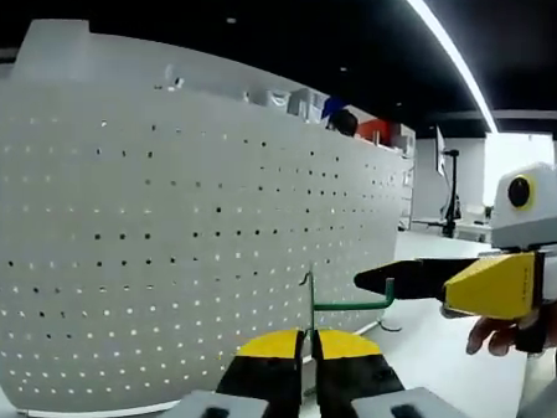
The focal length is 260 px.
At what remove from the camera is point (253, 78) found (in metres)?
2.89

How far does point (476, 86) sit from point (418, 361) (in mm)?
3607

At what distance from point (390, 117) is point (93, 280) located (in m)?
5.12

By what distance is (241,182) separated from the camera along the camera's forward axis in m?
0.29

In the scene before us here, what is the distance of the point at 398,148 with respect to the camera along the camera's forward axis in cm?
438.1

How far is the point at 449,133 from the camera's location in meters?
4.64

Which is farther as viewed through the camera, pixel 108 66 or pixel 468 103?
pixel 468 103

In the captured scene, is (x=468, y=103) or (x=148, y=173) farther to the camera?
(x=468, y=103)

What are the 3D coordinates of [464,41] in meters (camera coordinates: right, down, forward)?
(2.122, -1.988, 2.017)

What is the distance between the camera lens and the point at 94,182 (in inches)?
7.68

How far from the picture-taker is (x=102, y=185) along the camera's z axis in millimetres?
200

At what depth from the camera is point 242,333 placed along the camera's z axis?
307 mm

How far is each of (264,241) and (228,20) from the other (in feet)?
8.74

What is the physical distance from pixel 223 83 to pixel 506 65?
3.72m

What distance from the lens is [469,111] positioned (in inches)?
146.51

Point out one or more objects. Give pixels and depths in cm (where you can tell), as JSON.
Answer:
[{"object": "white table", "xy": [455, 337], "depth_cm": 40.9}, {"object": "hook assembly", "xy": [347, 306]}, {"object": "white perforated mounting plate", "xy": [151, 237], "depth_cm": 23.4}]

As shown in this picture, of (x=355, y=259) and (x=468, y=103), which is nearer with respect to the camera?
(x=355, y=259)

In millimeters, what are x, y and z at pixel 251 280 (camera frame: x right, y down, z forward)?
(-34, 86, 308)
